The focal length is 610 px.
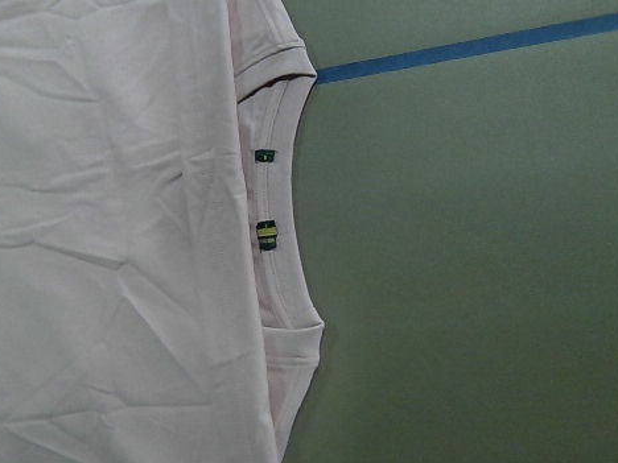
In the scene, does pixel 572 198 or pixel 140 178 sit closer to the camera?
pixel 572 198

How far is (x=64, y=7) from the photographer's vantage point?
439 millimetres

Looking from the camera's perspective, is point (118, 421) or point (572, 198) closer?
point (572, 198)

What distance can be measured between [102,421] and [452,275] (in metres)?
0.23

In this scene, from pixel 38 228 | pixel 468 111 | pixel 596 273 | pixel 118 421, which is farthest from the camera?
pixel 38 228

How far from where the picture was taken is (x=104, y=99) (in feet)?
1.37

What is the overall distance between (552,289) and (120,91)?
30.2cm

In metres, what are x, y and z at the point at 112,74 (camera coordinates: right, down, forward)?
(-0.135, -0.108, 0.420)

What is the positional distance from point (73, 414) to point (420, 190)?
0.846 ft

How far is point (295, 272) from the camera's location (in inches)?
14.47

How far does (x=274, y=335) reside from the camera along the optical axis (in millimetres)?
365

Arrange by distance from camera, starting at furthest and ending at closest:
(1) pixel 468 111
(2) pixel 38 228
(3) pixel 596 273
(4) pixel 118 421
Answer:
(2) pixel 38 228 → (4) pixel 118 421 → (1) pixel 468 111 → (3) pixel 596 273

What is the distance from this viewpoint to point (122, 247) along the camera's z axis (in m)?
0.40

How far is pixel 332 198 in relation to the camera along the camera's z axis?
0.37 meters

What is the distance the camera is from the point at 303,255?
368 millimetres

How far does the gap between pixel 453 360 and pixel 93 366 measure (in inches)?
8.82

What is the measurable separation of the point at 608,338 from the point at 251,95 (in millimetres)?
252

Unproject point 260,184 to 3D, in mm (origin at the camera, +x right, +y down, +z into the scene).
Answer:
(-30, -30, 381)

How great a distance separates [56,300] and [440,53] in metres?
0.29

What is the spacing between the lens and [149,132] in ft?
1.33

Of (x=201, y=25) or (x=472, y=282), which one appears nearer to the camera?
(x=472, y=282)

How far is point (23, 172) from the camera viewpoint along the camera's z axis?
42.6 cm

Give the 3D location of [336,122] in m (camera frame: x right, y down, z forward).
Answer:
(0.017, -0.067, 0.374)
